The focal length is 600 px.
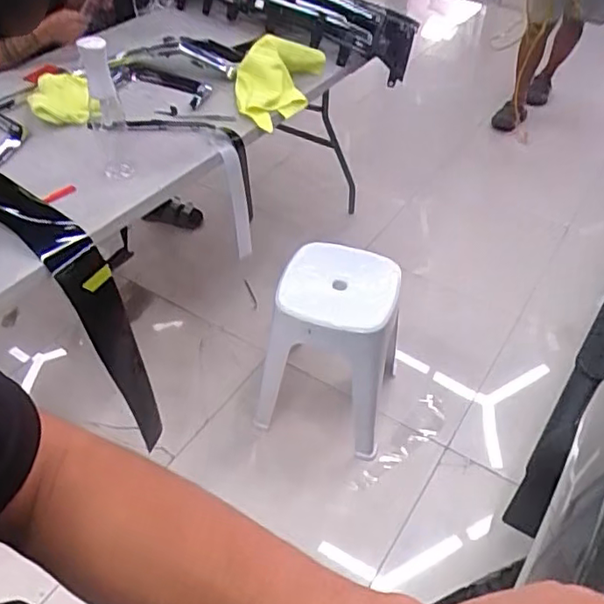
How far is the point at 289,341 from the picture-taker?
1.46m

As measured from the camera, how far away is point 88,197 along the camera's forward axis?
129.2 centimetres

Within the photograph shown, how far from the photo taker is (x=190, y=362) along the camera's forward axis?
195.6cm

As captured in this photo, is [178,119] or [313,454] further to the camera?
[313,454]

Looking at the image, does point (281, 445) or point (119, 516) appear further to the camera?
point (281, 445)

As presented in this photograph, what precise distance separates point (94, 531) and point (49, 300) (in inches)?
36.48

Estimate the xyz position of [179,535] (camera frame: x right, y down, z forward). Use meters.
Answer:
(-0.064, 0.120, 0.310)

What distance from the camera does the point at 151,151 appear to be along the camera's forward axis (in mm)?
1335

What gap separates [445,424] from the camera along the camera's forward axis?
5.534ft

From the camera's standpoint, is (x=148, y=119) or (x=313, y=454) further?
(x=313, y=454)

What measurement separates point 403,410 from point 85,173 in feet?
3.47

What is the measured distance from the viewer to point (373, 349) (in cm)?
164.1

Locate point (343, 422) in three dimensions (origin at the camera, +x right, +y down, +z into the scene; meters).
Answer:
(0.120, 0.346, 1.724)

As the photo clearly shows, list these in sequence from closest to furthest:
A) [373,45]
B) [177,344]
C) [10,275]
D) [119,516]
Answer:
[119,516]
[10,275]
[373,45]
[177,344]

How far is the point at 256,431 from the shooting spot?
1.72m

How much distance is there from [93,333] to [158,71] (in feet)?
2.72

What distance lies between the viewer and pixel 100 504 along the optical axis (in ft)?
1.04

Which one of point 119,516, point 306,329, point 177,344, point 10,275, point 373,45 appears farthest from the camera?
point 177,344

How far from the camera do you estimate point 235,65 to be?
151.4cm

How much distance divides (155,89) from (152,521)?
131.5cm

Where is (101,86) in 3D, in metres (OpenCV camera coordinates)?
(-0.384, -0.413, 1.146)

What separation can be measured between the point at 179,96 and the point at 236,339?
0.78 meters

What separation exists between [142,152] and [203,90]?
0.975ft
